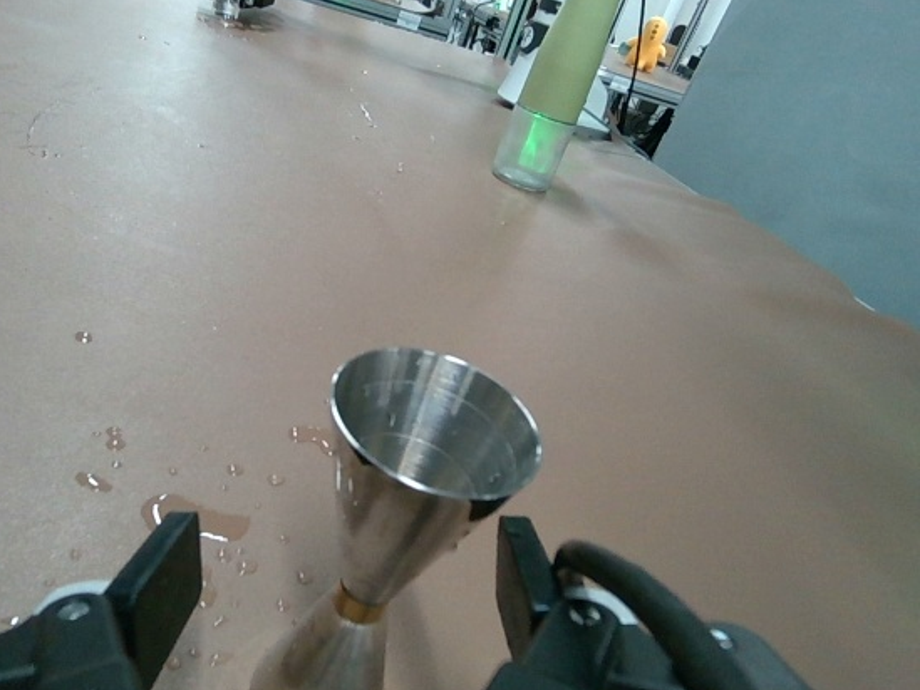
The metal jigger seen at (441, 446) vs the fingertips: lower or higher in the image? Higher
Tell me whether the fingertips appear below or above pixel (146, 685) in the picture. Above
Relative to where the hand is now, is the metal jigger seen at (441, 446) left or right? Right
